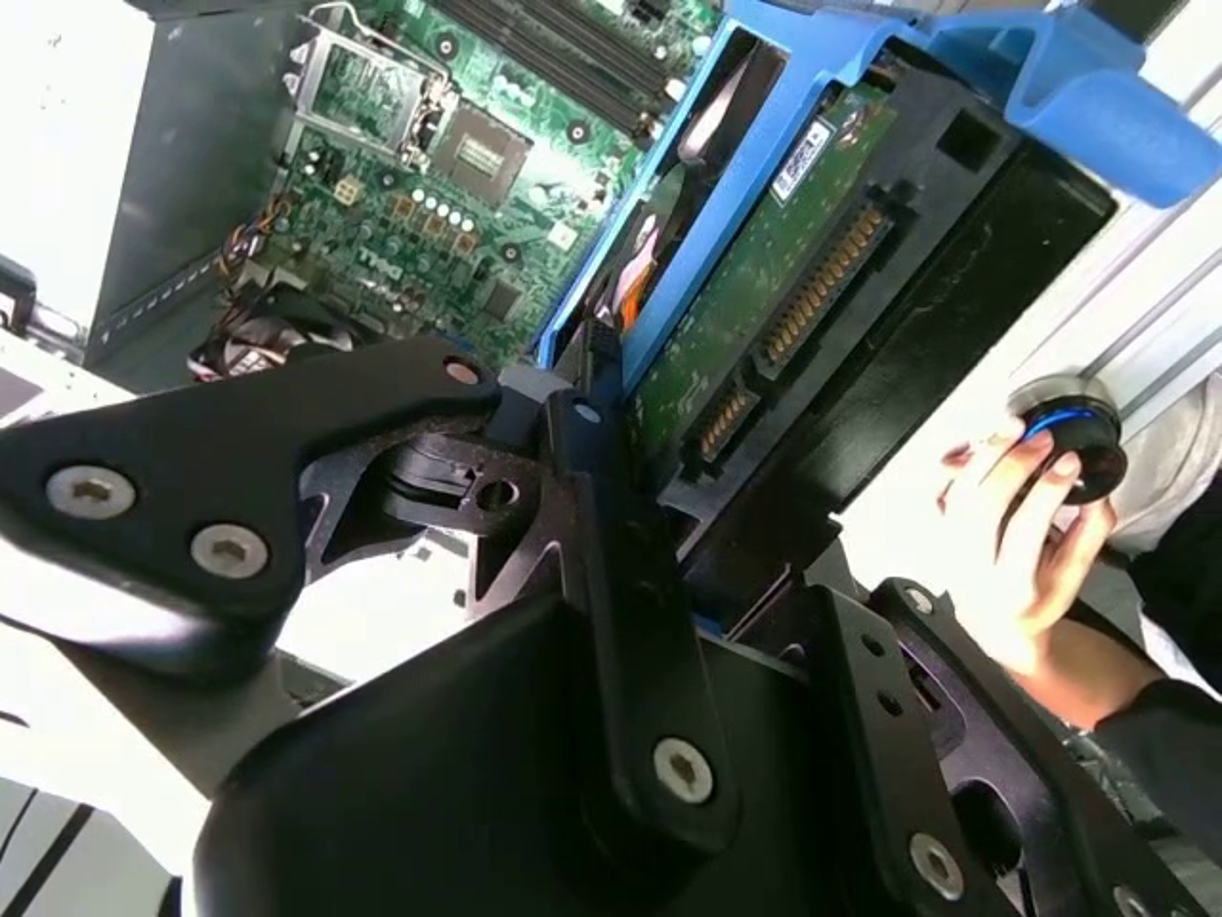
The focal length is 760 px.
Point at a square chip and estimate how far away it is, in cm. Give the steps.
Location: (482, 153)
Edge pixels: (445, 134), (516, 174)
Size in the image = sqrt((516 - 445)^2 + (174 - 134)^2) = 81 px
Physical size: about 4.1 cm
Depth = focal length * physical size / size in the image = 760 * 4.1 / 81 = 38.5 cm
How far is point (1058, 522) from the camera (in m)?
0.467
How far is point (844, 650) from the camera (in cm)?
9.5
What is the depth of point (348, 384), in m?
0.096
